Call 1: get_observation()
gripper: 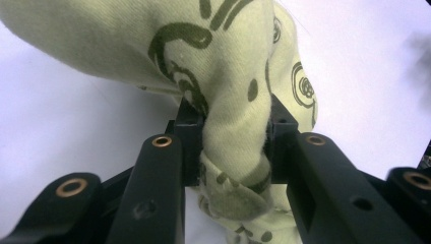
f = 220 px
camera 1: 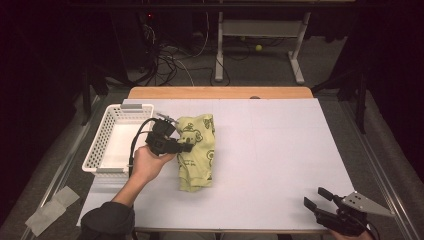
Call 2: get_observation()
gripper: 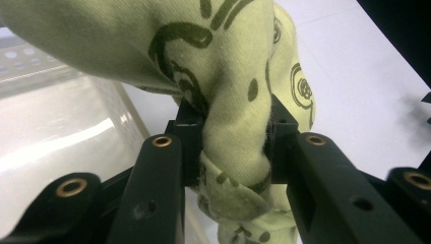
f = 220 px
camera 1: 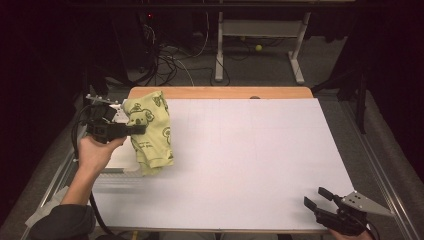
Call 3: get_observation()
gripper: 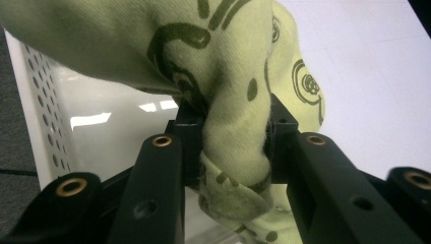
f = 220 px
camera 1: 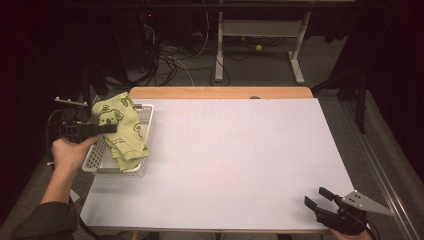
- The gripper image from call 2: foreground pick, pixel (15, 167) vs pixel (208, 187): pixel (208, 187)
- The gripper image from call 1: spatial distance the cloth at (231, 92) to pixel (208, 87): 1.0 cm
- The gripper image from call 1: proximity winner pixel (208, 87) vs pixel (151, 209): pixel (151, 209)
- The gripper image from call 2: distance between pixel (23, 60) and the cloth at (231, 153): 25.4 cm
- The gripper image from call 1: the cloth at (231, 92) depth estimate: 7.2 cm
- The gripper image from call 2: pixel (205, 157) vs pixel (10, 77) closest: pixel (205, 157)
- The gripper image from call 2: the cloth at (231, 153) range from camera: 7.5 cm
